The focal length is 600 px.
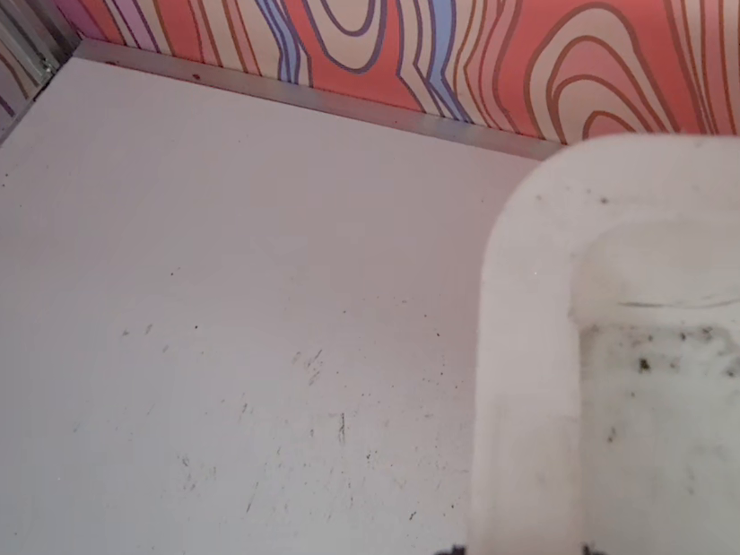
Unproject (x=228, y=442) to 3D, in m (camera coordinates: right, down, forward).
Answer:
(-0.074, 0.087, 0.376)

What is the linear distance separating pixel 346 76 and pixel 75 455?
0.297 meters

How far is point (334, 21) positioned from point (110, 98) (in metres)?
0.185

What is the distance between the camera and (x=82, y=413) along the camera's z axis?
0.401m

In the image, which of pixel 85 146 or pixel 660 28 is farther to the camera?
pixel 85 146

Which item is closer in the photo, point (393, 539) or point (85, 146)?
point (393, 539)

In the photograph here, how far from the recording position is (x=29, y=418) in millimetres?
406

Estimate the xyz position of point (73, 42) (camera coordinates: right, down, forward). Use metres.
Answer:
(-0.241, -0.190, 0.580)

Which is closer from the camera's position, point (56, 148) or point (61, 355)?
point (61, 355)

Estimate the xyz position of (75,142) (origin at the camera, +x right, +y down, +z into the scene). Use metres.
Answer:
(-0.205, -0.095, 0.500)

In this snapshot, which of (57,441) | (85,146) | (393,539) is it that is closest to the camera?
(393,539)

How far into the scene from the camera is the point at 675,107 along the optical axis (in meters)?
0.382

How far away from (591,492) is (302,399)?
28.7cm

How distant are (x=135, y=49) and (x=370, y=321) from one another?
32.7cm

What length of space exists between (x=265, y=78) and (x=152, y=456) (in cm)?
28.7

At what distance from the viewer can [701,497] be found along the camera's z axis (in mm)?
100

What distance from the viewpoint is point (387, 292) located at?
0.400 metres

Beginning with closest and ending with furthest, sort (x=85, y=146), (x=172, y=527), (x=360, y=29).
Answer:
(x=172, y=527)
(x=360, y=29)
(x=85, y=146)

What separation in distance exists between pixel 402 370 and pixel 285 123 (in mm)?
208

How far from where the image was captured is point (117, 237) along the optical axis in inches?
17.93

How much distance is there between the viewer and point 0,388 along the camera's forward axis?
0.418 m

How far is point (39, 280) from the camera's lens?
449 millimetres

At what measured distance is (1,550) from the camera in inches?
14.73
